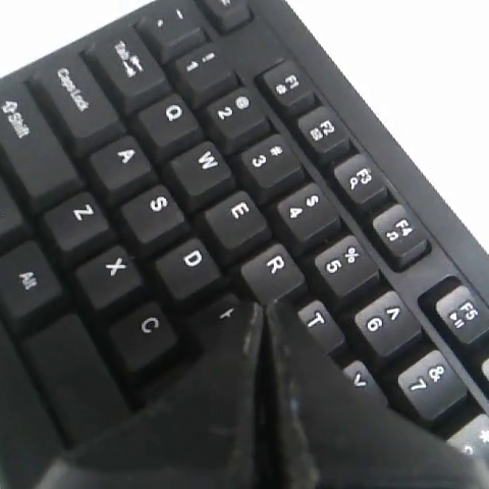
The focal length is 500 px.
Estimate the distance from the camera to the keyboard at pixel (157,204). Round it. 6 inches
So is the keyboard at pixel (157,204) left of the fingers, or right of them? Left
wrist camera vertical offset from the tool axis to the keyboard at pixel (157,204)
Round it. 1 inch up
